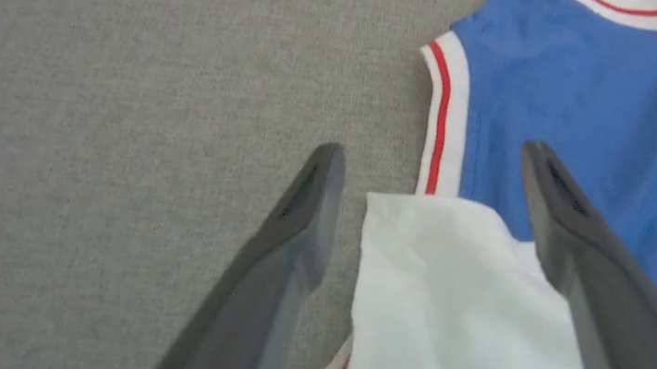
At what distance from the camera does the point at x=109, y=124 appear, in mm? From where the picture was taken, the point at x=109, y=124 is about 207 millimetres away.
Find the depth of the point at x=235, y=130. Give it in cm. The point at x=235, y=130 has a depth from the camera of 20.3 centimetres.
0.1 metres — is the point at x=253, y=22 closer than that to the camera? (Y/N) N
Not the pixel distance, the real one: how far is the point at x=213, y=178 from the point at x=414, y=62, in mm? Taking depth into account, the point at x=213, y=178 and the point at x=414, y=62 are 105 millimetres apart.
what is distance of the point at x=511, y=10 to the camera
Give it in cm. The point at x=511, y=10 is at a depth of 21.7 centimetres.
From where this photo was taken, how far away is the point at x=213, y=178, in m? The range from the camera to the point at x=213, y=178 is 0.196 metres.
